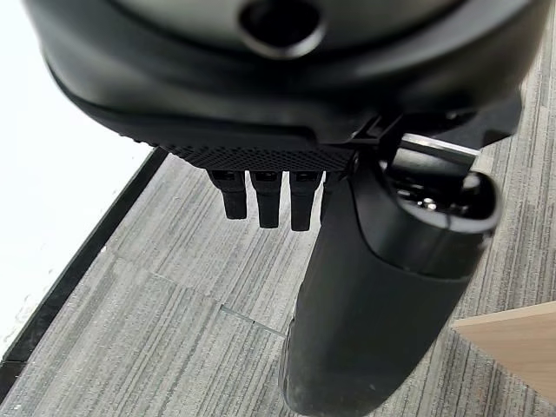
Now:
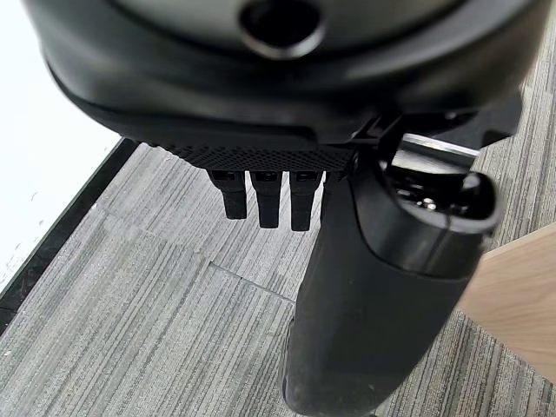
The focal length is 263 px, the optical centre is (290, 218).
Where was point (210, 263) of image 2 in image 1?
[221, 307]
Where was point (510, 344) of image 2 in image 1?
[543, 393]
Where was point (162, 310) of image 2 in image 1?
[173, 359]
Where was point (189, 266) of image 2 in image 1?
[200, 310]
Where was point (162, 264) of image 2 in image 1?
[173, 309]
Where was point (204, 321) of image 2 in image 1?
[217, 371]
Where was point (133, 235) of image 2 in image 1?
[142, 279]
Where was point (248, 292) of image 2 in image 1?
[261, 337]
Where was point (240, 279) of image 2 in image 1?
[252, 323]
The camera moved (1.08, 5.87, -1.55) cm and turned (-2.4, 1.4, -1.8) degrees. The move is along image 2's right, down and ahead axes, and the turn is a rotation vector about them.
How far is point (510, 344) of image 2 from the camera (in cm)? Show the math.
In image 1: (543, 393)
Lens distortion: too large to triangulate
Depth by eye ≈ 43.6 cm
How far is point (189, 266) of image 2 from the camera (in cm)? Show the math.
In image 1: (200, 310)
Lens distortion: small
Without the rotation = (200, 310) rotated by (2.4, -1.4, 1.8) degrees = (191, 296)
Shift in y = 296 - 266 = 30 px
Pixels from centre = 296 - 218 = 78 px
Depth = (focal length · move down - pixels from centre · move ahead) / shift = (263 · 5.87 - 78 · (-1.55)) / 30 = (1543.81 - (-120.9)) / 30 = 1664.71 / 30 = 55.5 cm
